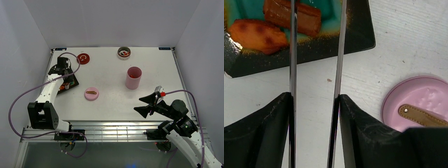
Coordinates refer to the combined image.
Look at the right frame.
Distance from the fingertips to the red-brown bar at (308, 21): 12 centimetres.
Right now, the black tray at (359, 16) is 13 centimetres from the gripper tips.
